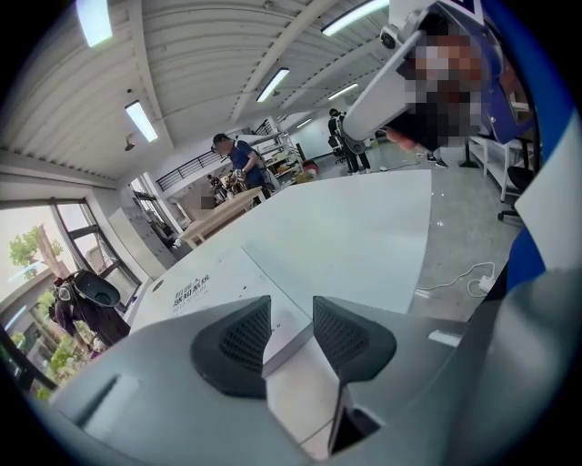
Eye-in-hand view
Q1. Now find how far the point at (296, 172) is from the point at (302, 278). Measure in centimetres. Answer in a sentence.
A1. Measured in 3D, the distance from the point at (302, 278) to the point at (296, 172) is 491.0 cm.

Q2. Work out how far the point at (182, 296) is from the camera's viewpoint. Measure in centimetres. Answer in a sentence.
A2. The point at (182, 296) appears at a camera distance of 21.7 cm.

Q3. Identify the one closer to the camera: the point at (209, 248) or the point at (302, 278). Answer in a sentence.
A3. In the depth comparison of the point at (209, 248) and the point at (302, 278), the closer one is the point at (302, 278).

Q4. How far away does the point at (296, 172) sit from the point where this was shot, in centimetres? Answer in a sentence.
A4. From the lens, the point at (296, 172) is about 457.6 cm away.

Q5. Would you say the point at (309, 187) is behind the point at (275, 195), depth-wise, from the camera's view?
A5. no

Q6. From this vantage point, how far off is the point at (285, 201), in centimetres? Answer in a sentence.
A6. Measured from the camera, the point at (285, 201) is 48.9 cm away.

